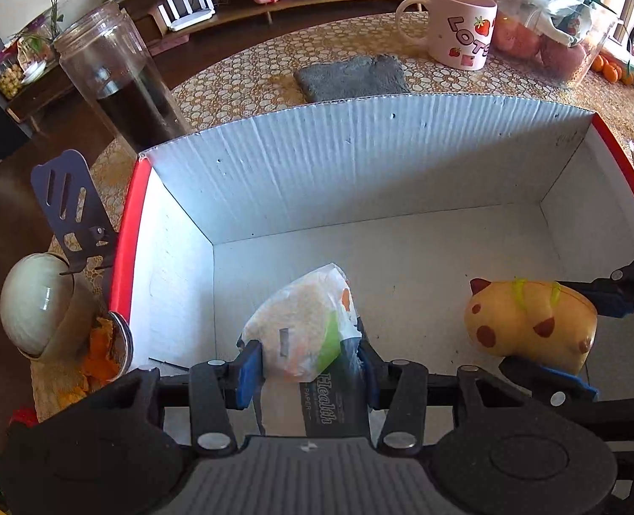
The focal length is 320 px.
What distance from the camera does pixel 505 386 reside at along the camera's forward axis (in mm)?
75

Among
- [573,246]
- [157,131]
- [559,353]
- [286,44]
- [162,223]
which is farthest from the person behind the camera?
[286,44]

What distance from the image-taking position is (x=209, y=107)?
12.35 inches

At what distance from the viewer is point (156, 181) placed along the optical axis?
0.152 metres

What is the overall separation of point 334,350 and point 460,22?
1.148ft

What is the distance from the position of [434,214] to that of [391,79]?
16.5 cm

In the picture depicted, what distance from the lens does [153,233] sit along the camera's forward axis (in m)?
0.144

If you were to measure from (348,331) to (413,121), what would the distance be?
10.8cm

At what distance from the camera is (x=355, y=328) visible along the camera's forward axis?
137 mm

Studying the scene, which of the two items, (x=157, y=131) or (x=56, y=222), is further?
(x=157, y=131)

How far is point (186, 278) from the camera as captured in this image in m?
0.176

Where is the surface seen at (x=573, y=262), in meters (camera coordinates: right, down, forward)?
(0.189, 0.001, 0.177)

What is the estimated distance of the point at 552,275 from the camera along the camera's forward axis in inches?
7.53

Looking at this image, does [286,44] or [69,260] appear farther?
[286,44]

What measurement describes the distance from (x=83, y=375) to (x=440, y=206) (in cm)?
31.1

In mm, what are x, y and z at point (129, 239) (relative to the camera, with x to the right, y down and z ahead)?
(-82, -9, 123)

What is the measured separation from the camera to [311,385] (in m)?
0.121

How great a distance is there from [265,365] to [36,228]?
5.006ft

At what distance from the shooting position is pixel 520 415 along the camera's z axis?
5.7 cm

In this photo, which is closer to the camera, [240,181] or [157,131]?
[240,181]

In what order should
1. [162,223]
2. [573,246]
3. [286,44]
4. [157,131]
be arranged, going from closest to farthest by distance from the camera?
[162,223] → [573,246] → [157,131] → [286,44]

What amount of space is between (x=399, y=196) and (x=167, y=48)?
5.861ft

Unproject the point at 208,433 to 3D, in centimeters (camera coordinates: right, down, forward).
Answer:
(-2.4, 3.9, 6.0)
